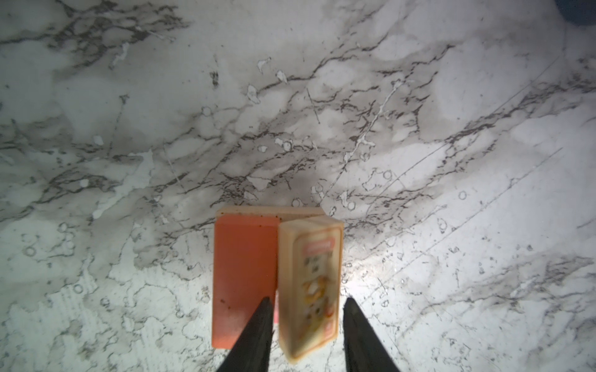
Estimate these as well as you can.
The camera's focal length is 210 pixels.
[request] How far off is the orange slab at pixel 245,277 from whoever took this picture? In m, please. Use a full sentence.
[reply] From the lens, the orange slab at pixel 245,277 is about 0.099 meters away.
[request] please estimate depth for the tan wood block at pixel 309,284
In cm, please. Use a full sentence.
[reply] The tan wood block at pixel 309,284 is at a depth of 9.4 centimeters.
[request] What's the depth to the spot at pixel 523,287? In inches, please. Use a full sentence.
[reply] Along the camera's viewing axis, the spot at pixel 523,287 is 5.9 inches out.
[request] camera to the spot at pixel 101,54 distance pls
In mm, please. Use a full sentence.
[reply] The z-distance from the camera to the spot at pixel 101,54 is 108 millimeters.
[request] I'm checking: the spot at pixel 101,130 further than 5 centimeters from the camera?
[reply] Yes.
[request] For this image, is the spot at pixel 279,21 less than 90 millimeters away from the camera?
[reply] No.
